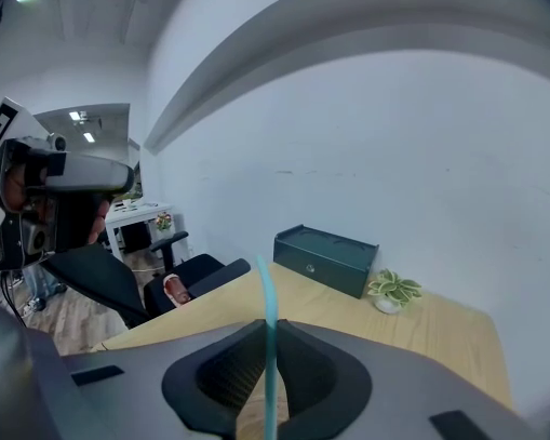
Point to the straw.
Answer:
(269, 340)

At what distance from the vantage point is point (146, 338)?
0.635 feet

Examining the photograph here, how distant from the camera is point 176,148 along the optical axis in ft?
3.94

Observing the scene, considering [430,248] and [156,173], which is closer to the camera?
[430,248]

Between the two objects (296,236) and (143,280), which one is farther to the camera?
(143,280)

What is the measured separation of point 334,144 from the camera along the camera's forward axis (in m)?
0.42

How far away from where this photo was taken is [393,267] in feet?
1.21

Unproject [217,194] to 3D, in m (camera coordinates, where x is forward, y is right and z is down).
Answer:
(0.882, -0.316, -0.146)

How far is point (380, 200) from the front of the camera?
0.37 metres

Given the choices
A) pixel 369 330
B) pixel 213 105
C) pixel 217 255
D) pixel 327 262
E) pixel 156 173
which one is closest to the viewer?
pixel 369 330

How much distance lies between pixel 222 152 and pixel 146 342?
80.3 cm

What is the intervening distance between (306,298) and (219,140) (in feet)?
2.66

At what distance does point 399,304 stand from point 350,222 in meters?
0.25

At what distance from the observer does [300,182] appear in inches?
20.52

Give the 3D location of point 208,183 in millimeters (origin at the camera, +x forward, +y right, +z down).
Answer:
(935, -397, -223)

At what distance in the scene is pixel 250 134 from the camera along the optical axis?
2.066 feet

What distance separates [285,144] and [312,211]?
0.795 feet

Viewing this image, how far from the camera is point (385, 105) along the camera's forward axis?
0.31 metres
